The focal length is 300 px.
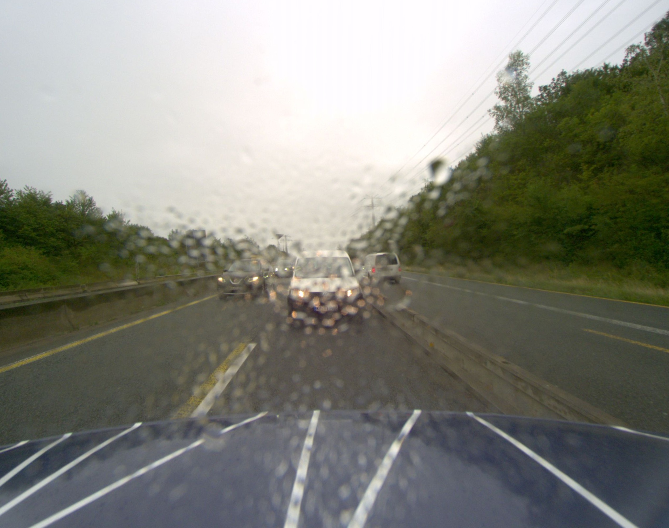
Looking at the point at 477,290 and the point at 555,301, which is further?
the point at 477,290

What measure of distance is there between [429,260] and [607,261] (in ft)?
65.8

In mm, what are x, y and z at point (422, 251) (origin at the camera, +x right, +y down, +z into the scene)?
(10724, -1578, 37575)

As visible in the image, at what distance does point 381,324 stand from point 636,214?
12.6 meters

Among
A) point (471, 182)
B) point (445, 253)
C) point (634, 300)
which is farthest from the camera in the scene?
point (471, 182)

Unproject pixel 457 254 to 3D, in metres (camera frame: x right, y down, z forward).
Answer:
(11.21, -0.86, 28.28)

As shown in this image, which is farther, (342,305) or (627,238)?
(627,238)

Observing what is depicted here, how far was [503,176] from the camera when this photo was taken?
26.6 meters

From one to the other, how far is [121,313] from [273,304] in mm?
4843

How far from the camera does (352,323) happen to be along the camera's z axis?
7.43 m

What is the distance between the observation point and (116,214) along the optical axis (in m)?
47.0

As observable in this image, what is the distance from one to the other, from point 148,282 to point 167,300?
3283 cm

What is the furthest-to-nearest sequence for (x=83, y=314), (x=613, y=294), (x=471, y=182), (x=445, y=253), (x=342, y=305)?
(x=471, y=182) → (x=445, y=253) → (x=613, y=294) → (x=83, y=314) → (x=342, y=305)

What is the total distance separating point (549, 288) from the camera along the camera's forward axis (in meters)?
12.8

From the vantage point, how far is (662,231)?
1168 cm

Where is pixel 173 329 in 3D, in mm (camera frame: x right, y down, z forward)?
(-4141, 1670, 7397)

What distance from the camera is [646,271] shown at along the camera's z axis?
11669mm

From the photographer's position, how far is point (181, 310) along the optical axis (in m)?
10.3

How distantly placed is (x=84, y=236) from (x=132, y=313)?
135 feet

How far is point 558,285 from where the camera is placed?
12.9 meters

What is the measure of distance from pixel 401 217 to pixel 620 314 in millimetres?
57837

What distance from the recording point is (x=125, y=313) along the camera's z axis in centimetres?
889

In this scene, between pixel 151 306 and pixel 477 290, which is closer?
pixel 151 306
